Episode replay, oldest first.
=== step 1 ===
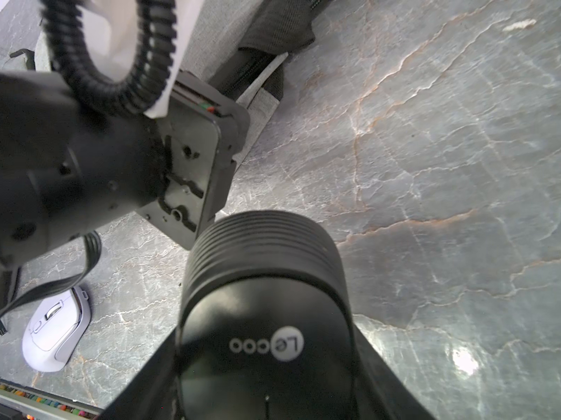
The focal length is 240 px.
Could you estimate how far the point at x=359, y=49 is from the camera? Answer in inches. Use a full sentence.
Seen from the camera, the point at x=359, y=49 lies at a depth of 6.8 inches.
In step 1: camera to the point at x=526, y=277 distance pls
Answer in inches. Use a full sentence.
The range from the camera to the point at x=526, y=277 is 5.2 inches.
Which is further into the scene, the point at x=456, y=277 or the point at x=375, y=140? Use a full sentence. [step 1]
Of the point at x=456, y=277 and the point at x=375, y=140, the more remote from the camera is the point at x=375, y=140.
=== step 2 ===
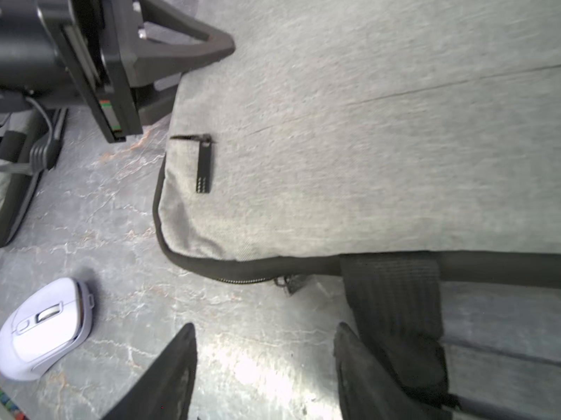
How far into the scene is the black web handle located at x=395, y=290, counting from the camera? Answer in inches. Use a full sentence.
The camera's distance to the black web handle located at x=395, y=290 comes out to 4.3 inches.
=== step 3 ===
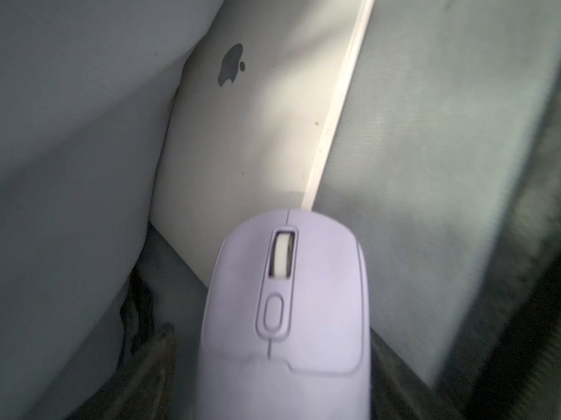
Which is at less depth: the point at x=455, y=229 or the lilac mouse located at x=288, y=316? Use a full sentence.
Of the lilac mouse located at x=288, y=316 and the point at x=455, y=229, the one nearer the lens is the lilac mouse located at x=288, y=316.
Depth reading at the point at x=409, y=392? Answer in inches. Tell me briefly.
The point at x=409, y=392 sits 2.7 inches from the camera.
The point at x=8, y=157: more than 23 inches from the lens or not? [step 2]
No.
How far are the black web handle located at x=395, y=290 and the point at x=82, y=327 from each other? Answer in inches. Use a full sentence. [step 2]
The Euclidean distance from the black web handle located at x=395, y=290 to the point at x=82, y=327 measures 9.6 inches.
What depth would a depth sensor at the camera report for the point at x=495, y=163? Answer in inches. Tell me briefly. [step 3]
The point at x=495, y=163 sits 3.5 inches from the camera.
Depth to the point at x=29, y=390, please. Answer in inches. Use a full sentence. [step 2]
Along the camera's viewing axis, the point at x=29, y=390 is 8.2 inches out.
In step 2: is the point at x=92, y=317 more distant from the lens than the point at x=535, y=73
Yes.
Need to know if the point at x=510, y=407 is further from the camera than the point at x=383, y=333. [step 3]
No.
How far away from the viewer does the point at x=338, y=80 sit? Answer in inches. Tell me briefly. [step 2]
The point at x=338, y=80 sits 5.3 inches from the camera.
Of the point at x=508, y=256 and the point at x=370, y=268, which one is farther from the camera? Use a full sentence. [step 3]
Of the point at x=370, y=268 and the point at x=508, y=256, the one sitting further away is the point at x=370, y=268.
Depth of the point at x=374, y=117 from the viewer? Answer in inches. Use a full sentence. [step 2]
The point at x=374, y=117 appears at a camera distance of 4.8 inches.
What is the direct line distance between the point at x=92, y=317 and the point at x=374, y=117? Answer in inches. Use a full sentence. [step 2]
Between the point at x=92, y=317 and the point at x=374, y=117, the distance is 10.7 inches.
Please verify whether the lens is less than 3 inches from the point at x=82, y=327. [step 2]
No.
